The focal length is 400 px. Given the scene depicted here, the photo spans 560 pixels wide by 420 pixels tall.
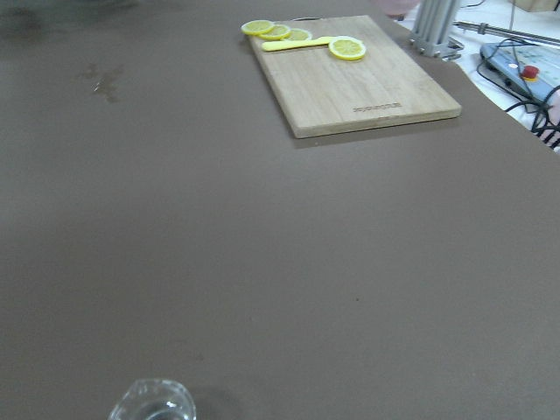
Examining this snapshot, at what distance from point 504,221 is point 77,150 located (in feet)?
1.620

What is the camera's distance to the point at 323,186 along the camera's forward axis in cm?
46.0

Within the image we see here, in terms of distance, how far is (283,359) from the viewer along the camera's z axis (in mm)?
319

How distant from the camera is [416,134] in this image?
53.9 cm

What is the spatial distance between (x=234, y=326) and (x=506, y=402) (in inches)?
8.50

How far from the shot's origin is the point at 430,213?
43.8 centimetres

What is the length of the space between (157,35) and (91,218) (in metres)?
0.441

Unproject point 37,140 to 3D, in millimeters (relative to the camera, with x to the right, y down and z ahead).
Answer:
(-300, -84, 497)

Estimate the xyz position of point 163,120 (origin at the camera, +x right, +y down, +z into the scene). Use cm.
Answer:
(-15.7, -11.7, 53.7)

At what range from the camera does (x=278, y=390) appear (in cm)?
30.1

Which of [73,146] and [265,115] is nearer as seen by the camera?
[73,146]

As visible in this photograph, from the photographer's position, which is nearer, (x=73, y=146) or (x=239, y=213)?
(x=239, y=213)

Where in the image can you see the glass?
(158, 405)

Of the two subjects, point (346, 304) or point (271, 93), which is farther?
point (271, 93)

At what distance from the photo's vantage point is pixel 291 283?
36.9 cm

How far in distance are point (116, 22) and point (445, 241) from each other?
0.693 metres

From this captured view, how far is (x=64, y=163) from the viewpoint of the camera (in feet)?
1.541

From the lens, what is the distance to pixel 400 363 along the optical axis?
0.320m
